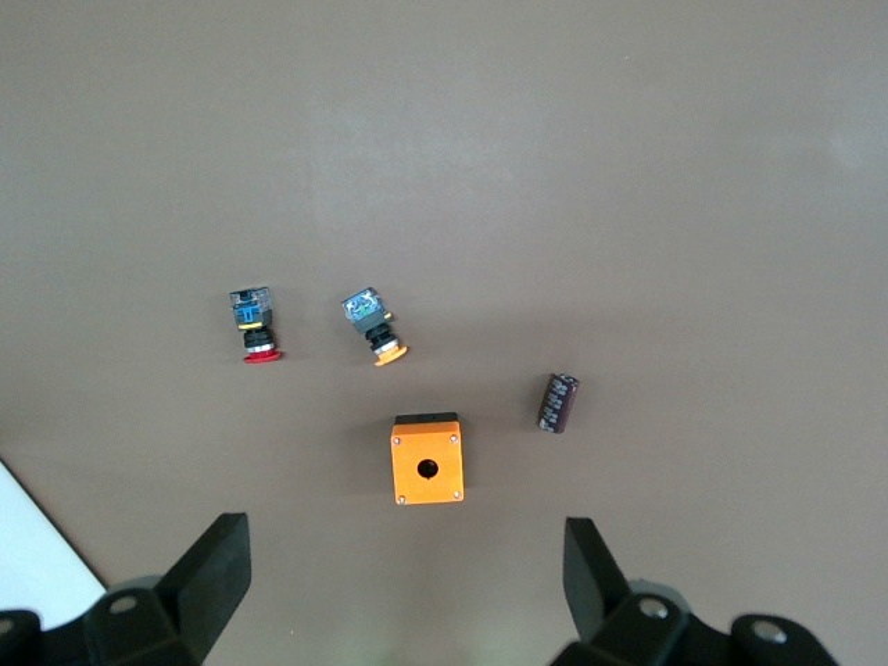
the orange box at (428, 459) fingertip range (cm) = 41.4
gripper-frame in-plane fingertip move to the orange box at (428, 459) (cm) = 0.6 left and 12.0 down
